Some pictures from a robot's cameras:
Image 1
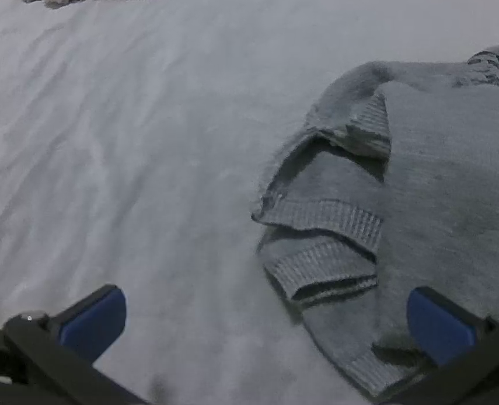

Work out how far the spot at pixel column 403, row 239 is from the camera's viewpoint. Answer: 176mm
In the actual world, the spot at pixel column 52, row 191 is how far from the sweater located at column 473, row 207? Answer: 237mm
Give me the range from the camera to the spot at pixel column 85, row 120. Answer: 302mm
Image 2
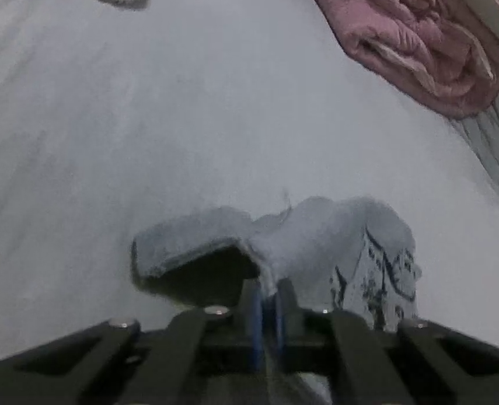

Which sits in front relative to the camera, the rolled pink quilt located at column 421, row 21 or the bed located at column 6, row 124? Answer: the bed
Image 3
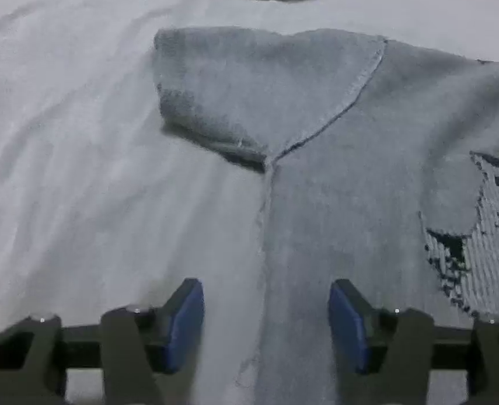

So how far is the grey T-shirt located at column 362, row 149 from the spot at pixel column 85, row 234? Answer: 150mm
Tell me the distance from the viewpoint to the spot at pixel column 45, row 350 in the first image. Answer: 78mm
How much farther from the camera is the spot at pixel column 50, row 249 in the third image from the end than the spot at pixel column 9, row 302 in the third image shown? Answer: 79mm
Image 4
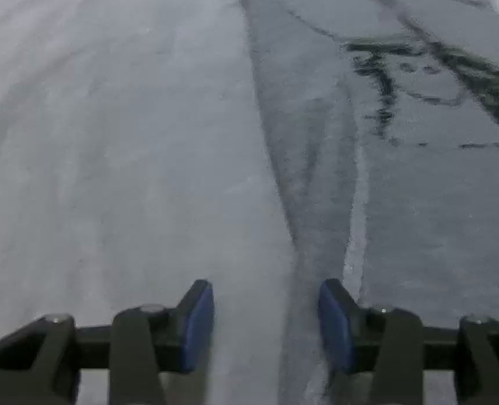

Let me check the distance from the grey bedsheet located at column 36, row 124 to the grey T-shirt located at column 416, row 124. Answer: 226mm
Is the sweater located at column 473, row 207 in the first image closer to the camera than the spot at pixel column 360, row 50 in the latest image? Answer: yes
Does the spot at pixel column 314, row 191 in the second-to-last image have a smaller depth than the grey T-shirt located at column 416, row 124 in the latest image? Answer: yes
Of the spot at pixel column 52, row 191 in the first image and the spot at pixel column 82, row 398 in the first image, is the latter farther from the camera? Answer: no
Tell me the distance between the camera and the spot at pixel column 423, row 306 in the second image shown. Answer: 427mm
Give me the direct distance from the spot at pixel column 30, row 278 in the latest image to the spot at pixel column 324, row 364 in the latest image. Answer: 120mm
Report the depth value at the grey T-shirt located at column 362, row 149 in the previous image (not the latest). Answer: 232mm
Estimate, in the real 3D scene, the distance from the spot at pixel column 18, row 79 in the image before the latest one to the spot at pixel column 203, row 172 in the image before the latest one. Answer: 160mm
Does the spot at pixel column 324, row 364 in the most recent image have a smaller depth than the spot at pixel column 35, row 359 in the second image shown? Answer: no
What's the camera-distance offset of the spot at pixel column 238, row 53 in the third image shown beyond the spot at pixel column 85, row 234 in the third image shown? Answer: 115mm
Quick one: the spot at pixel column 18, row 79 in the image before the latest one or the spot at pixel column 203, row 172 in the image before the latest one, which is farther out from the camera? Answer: the spot at pixel column 18, row 79 in the image before the latest one
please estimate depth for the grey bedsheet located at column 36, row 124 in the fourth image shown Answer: 212mm
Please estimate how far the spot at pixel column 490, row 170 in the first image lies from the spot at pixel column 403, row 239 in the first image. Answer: 53mm
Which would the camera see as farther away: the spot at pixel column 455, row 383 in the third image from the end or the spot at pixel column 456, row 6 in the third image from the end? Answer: the spot at pixel column 456, row 6 in the third image from the end
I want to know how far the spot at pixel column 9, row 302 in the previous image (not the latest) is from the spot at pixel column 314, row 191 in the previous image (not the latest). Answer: 144mm
